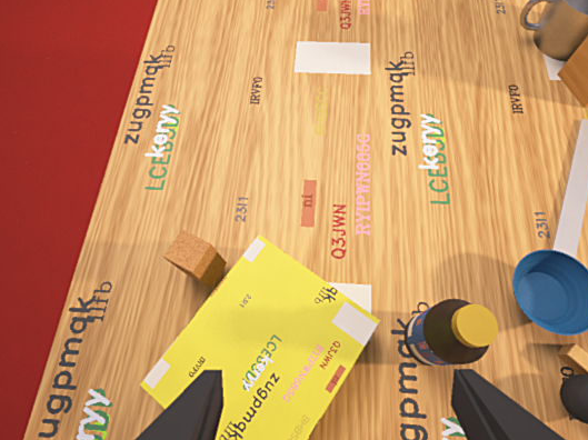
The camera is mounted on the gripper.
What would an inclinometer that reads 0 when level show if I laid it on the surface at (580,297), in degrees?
58°
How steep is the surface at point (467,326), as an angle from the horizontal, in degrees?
0°
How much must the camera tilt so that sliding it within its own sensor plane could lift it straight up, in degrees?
70°
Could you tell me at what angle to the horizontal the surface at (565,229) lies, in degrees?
0°
